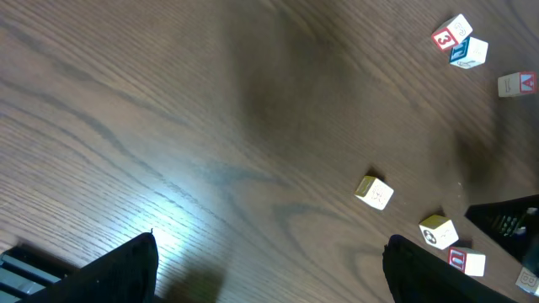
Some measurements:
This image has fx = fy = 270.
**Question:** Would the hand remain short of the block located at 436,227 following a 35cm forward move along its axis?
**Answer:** No.

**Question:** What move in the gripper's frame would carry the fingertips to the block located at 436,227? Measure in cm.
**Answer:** Move the gripper 21.9cm to the right, 17.6cm down and 20.9cm forward.

